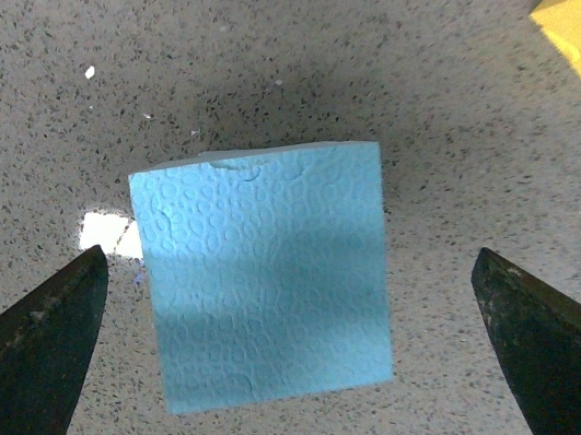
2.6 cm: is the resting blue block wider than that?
Yep.
